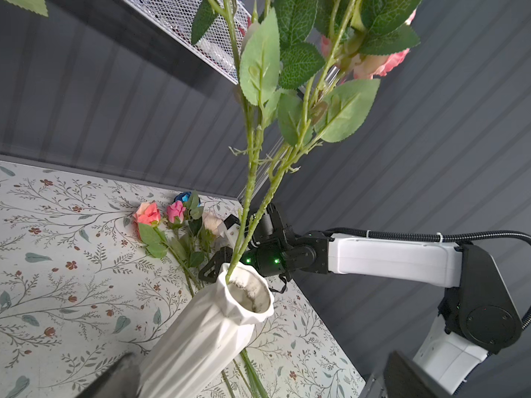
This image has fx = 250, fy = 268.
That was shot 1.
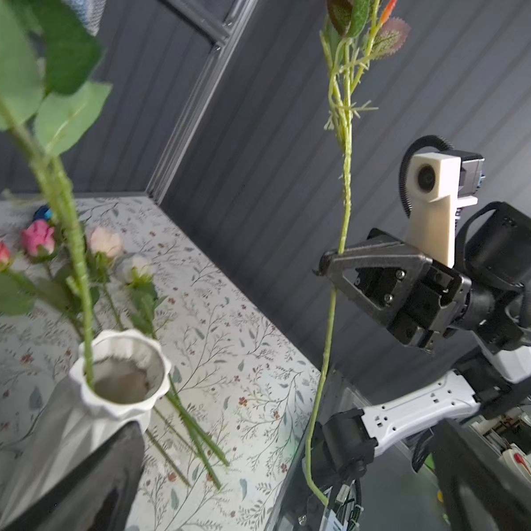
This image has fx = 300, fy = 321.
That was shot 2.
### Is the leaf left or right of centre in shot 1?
right

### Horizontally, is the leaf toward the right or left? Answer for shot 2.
left

